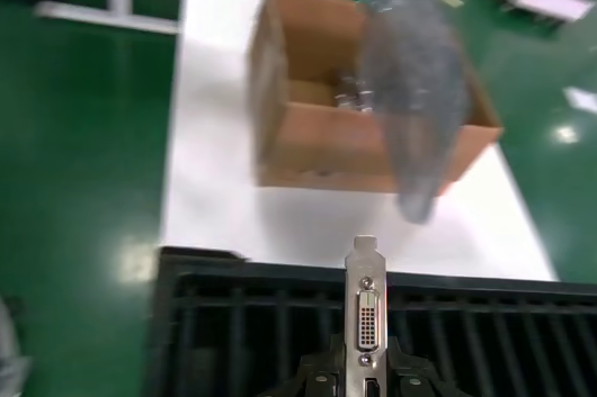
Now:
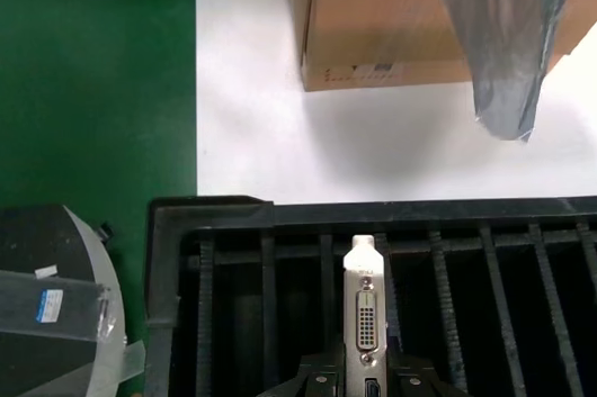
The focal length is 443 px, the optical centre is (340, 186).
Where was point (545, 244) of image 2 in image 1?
[437, 311]
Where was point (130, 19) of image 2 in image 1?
[75, 102]
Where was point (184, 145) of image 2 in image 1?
[110, 227]
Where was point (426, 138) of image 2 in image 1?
[352, 233]
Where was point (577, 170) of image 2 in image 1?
[464, 268]
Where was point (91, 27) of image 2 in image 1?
[33, 104]
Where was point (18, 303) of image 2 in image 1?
out of view
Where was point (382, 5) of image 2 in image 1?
[330, 130]
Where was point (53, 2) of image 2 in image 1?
out of view
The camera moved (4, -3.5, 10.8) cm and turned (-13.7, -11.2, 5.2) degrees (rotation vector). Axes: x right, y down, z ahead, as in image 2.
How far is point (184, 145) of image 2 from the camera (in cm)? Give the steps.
Same point in image 1: (110, 227)
Lens distortion: small
With the camera's turn undone = (110, 227) rotated by (13.7, 11.2, -5.2) degrees = (210, 137)
Disparity in x = 210 - 184 = 26 px
Pixels from centre = 210 - 340 = -130 px
Depth = (focal length * move right - pixels from centre * move ahead) / disparity = (443 * 4 - (-130) * 10.8) / 26 = (1772 - (-1404)) / 26 = 3176 / 26 = 122.2 cm
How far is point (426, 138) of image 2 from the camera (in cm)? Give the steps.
Same point in image 1: (352, 233)
Lens distortion: small
With the camera's turn undone = (352, 233) rotated by (13.7, 11.2, -5.2) degrees = (440, 121)
Disparity in y = 121 - 138 = -17 px
Pixels from centre = 121 - 186 = -65 px
Depth = (focal length * move down - pixels from centre * move ahead) / disparity = (443 * (-3.5) - (-65) * 10.8) / (-17) = (-1550.5 - (-702)) / (-17) = -848.5 / (-17) = 49.9 cm
